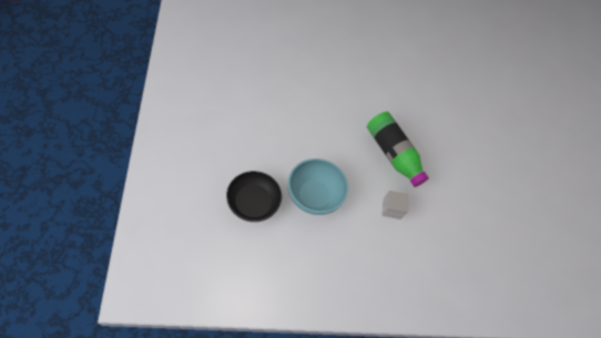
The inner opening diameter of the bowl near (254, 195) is 8.9 centimetres.
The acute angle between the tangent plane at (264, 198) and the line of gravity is 89 deg.
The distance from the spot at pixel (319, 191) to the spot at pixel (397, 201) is 13.3 centimetres.
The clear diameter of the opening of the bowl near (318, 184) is 9.7 centimetres.
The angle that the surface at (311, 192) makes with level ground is 0 deg.
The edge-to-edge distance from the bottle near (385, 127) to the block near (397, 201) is 2.8 centimetres.
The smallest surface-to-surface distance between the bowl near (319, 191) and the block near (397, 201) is 7.0 centimetres.
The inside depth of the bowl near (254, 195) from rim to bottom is 2.2 centimetres.
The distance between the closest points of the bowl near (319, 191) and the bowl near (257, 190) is 1.1 centimetres.
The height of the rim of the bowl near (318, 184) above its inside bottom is 3.5 centimetres.
